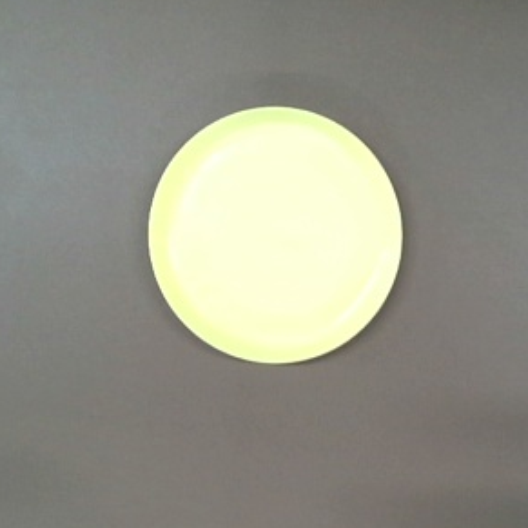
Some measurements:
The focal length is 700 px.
- estimated width of the yellow plate: 19 centimetres
- depth at the yellow plate: 53 centimetres
